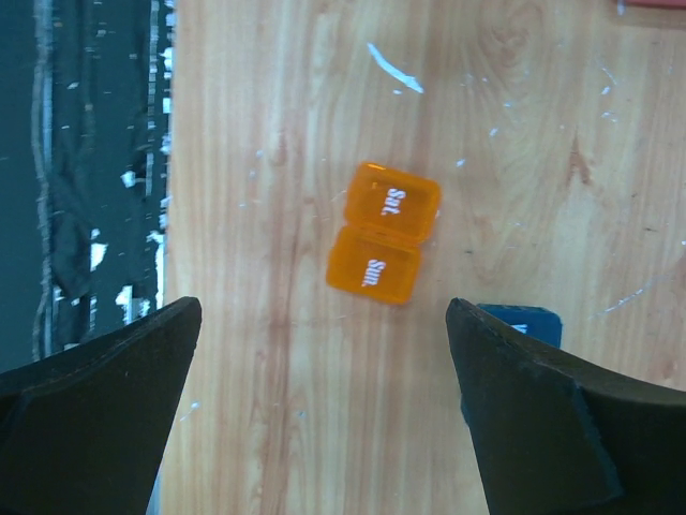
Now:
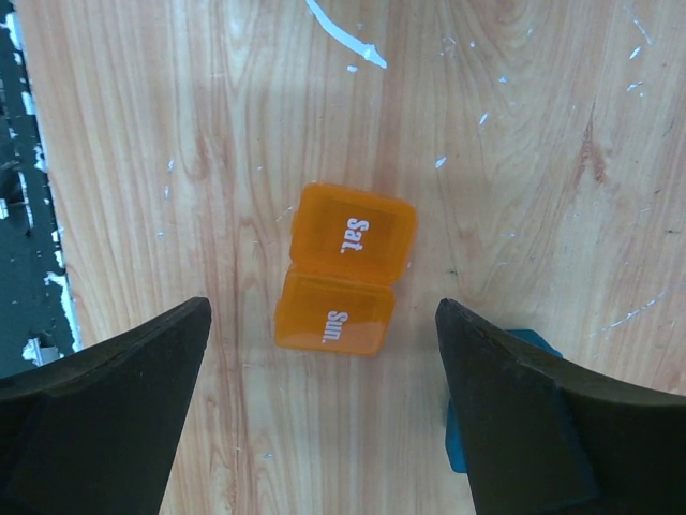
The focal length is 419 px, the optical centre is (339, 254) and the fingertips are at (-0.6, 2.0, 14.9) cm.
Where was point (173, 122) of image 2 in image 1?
[265, 122]
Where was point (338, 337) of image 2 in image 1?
[375, 283]
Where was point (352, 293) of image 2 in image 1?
[389, 247]
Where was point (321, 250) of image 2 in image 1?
[367, 212]
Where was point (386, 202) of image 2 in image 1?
[419, 179]
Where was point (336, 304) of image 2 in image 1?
[376, 254]
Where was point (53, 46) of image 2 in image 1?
[192, 68]
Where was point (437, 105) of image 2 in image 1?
[458, 121]
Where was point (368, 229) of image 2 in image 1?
[404, 197]
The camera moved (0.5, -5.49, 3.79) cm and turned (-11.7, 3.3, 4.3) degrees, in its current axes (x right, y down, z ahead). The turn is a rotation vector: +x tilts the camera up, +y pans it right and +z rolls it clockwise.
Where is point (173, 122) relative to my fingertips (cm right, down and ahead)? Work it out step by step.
Match in image 1: (265, 122)
Lens distortion: small
Without the rotation = (265, 122) rotated by (11.7, -3.3, -4.3) degrees = (218, 25)
Disparity in y = 25 − 122 = -97 px
Pixels from centre = 25 − 254 = -229 px
Depth = (focal length × move down − pixels from centre × move ahead) / disparity = (419 × (-5.49) − (-229) × 3.79) / (-97) = (-2300.31 − (-867.91)) / (-97) = -1432.4 / (-97) = 14.8 cm
Right of the camera = (x − centre x) × depth / focal length = (173 − 339) × 14.8 / 419 = -5.9 cm
Down from the camera = (y − centre y) × depth / focal length = (122 − 254) × 14.8 / 419 = -4.7 cm
Offset = (right, down, depth) − fingertips = (-5.9, -4.7, 14.8) − (-0.6, 2.0, 14.9) = (-5.3, -6.7, -0.1) cm
Would closing now pinch that exact spot? no
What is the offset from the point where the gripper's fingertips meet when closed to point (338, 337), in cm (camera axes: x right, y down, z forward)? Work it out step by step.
Match in image 1: (375, 283)
Lens distortion: small
Without the rotation = (375, 283) rotated by (11.7, -3.3, -4.3) degrees = (350, 195)
Disparity in y = 195 − 337 = -142 px
Pixels from centre = 195 − 254 = -59 px
Depth = (focal length × move down − pixels from centre × move ahead) / disparity = (419 × (-5.49) − (-59) × 3.79) / (-142) = (-2300.31 − (-223.61)) / (-142) = -2076.7 / (-142) = 14.6 cm
Right of the camera = (x − centre x) × depth / focal length = (338 − 339) × 14.6 / 419 = 0.0 cm
Down from the camera = (y − centre y) × depth / focal length = (337 − 254) × 14.6 / 419 = 2.9 cm
Offset = (right, down, depth) − fingertips = (0.0, 2.9, 14.6) − (-0.6, 2.0, 14.9) = (0.6, 0.9, -0.3) cm
Would closing now pinch that exact spot? yes
